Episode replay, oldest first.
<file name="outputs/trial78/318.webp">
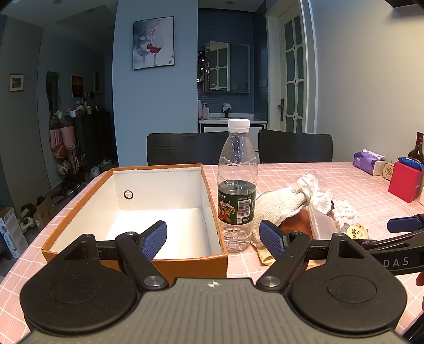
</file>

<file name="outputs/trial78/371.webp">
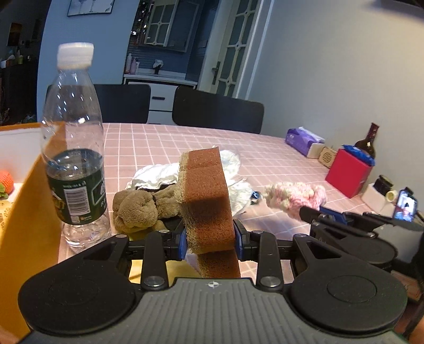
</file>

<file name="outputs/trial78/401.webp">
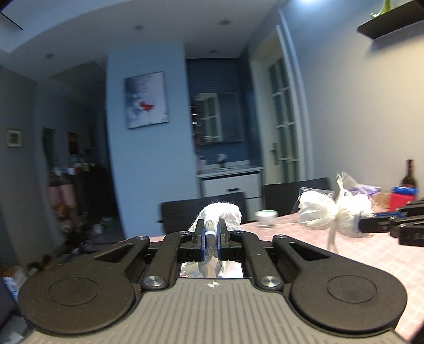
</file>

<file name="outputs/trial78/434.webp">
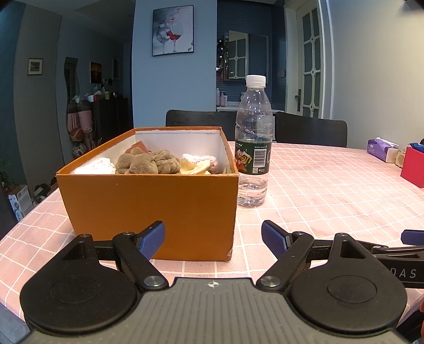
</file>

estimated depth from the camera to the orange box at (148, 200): 0.2 m
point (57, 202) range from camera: 0.3 m
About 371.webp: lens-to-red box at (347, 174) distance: 0.5 m
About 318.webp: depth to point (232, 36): 2.1 m
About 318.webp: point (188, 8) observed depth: 1.5 m
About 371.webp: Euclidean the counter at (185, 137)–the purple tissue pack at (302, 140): 0.5 m
